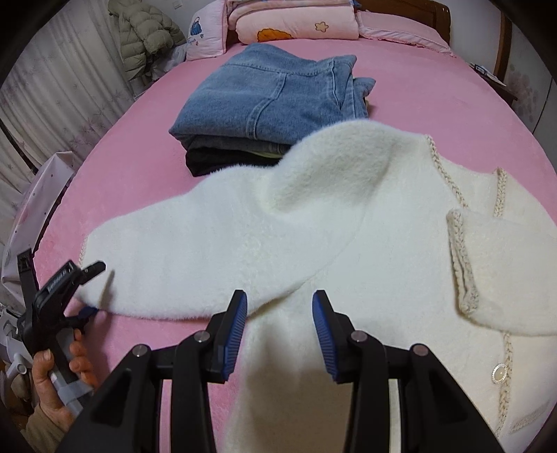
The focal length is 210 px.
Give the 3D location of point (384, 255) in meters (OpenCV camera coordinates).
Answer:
(0.102, 0.016, 0.188)

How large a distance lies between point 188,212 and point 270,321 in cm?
15.6

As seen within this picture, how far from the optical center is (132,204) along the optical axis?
30.1cm

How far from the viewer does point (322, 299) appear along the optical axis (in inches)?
4.30

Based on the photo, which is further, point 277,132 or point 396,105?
point 396,105

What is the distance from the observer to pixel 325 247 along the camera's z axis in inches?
7.43

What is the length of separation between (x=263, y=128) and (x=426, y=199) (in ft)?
0.697

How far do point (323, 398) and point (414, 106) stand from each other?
500mm

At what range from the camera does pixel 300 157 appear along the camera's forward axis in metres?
0.203

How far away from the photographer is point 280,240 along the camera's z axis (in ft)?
0.633

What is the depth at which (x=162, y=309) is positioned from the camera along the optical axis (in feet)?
0.644

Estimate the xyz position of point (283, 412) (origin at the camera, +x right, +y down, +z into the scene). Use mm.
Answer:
(4, 144, 135)

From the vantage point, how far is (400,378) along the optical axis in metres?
0.061

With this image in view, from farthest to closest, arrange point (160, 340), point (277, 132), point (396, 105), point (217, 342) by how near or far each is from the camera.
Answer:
1. point (396, 105)
2. point (277, 132)
3. point (160, 340)
4. point (217, 342)

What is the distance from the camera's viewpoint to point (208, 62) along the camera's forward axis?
70.9 cm

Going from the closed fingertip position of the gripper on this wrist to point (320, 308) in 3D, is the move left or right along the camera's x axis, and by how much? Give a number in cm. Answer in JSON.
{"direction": "right", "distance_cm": 2.0}

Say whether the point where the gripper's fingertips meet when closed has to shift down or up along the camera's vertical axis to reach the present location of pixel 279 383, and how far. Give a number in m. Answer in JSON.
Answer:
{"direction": "down", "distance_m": 0.084}

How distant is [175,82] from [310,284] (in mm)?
961

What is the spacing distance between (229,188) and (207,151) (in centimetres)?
9.9

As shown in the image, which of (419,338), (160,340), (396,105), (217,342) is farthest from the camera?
(396,105)

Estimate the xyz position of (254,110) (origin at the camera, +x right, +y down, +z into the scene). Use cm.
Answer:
(-3.1, -16.4, 23.5)

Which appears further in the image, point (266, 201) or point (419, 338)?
point (266, 201)

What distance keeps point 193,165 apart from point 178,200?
0.210 feet

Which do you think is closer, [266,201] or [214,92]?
[266,201]

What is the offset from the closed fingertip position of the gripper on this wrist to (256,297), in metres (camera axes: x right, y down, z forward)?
(-0.020, 0.012, 0.044)

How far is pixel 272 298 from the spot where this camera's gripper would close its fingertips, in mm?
48

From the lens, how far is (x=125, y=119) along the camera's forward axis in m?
0.581
